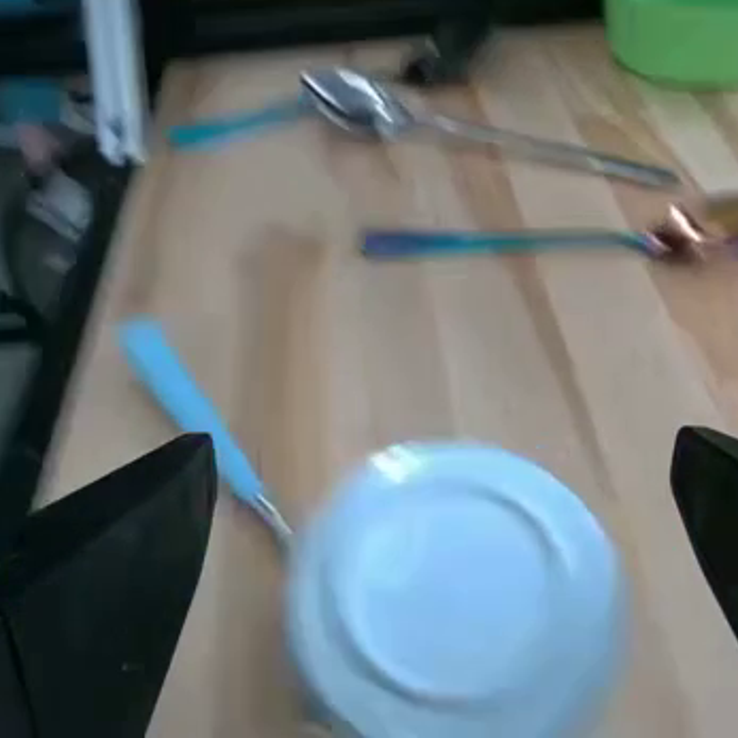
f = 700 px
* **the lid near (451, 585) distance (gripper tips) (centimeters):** 2.2
